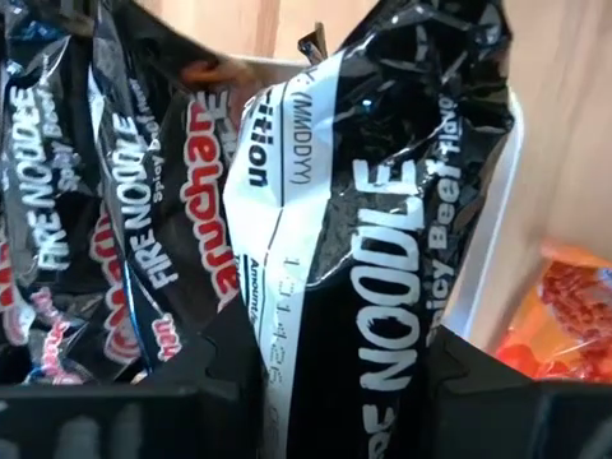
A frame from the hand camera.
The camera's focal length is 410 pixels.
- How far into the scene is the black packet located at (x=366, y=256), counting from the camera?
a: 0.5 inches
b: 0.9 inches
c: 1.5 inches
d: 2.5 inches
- d: 2.5 inches
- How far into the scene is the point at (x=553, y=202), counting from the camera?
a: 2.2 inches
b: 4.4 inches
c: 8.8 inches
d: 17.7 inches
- c: 8.8 inches
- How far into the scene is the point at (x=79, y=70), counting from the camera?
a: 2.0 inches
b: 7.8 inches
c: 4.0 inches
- c: 4.0 inches
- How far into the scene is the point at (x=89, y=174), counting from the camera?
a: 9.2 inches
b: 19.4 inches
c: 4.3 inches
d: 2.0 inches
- c: 4.3 inches
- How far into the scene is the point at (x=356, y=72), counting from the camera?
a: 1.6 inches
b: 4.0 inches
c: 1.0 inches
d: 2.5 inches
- d: 2.5 inches
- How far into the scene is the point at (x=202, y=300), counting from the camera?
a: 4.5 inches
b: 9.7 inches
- a: 4.5 inches
